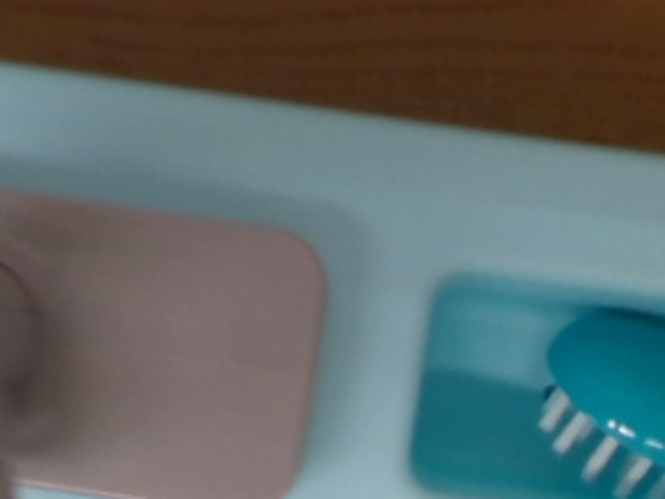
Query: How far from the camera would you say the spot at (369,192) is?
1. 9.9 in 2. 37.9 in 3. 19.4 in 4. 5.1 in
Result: 1
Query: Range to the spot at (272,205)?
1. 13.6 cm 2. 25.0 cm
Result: 2
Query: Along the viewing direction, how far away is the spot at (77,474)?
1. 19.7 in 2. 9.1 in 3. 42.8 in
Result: 2
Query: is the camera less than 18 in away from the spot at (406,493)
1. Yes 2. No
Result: 1
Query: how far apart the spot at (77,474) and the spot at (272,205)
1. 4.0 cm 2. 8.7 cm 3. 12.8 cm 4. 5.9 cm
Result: 4
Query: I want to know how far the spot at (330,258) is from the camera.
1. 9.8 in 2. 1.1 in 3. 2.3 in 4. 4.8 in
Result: 1
